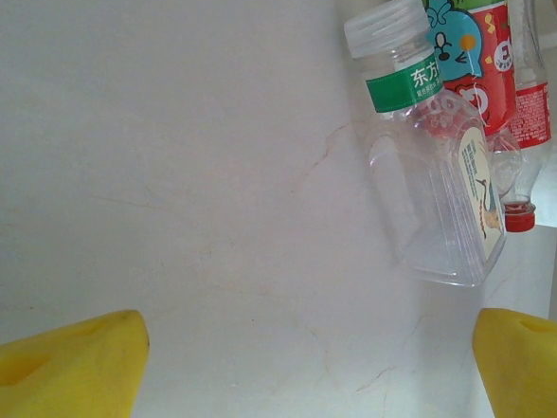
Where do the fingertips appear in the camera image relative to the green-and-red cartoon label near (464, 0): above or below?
below

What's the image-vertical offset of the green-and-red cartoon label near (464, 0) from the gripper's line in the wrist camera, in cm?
up: 7.8

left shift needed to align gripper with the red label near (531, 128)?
no

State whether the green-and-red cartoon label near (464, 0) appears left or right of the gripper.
right

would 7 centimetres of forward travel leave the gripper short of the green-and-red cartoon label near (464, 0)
yes

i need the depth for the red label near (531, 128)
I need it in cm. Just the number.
28.4

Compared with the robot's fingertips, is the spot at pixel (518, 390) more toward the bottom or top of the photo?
bottom

